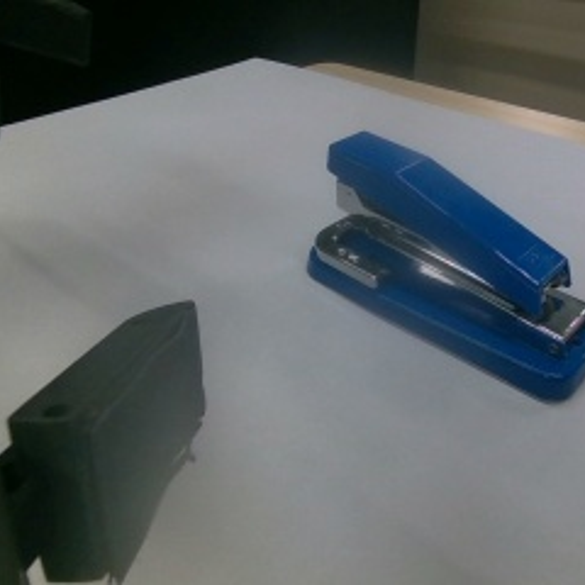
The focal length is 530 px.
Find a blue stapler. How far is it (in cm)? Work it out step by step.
Position in the image: (427, 257)
Endpoints: (419, 334), (492, 205)
Size in the image = √((492 - 419)² + (334 - 205)²) = 148 px
True size ≈ 5.8 cm
Depth = focal length · true size / size in the image = 530 · 5.8 / 148 = 20.8 cm
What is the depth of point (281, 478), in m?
0.165
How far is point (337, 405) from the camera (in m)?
0.188
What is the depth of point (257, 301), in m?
0.235
